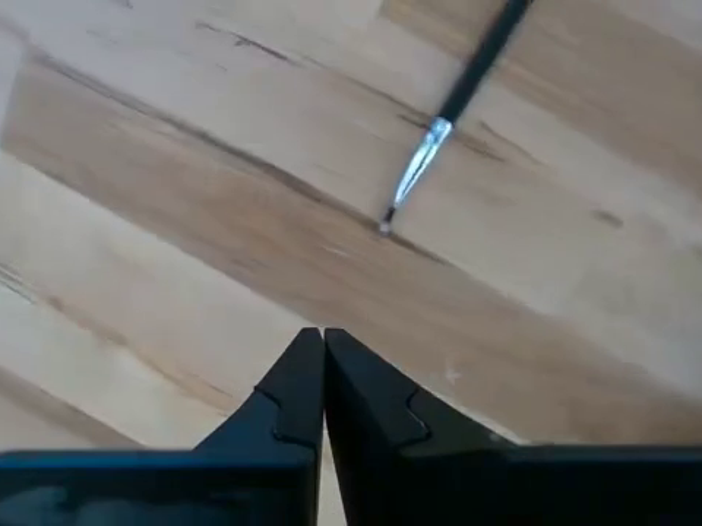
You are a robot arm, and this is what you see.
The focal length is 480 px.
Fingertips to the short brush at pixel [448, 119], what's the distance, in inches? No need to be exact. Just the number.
3
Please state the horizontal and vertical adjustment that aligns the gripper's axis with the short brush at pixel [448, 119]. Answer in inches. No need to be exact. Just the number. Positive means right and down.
[2, -2]
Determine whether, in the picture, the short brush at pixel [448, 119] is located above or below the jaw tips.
above
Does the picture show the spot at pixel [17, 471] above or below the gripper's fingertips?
below
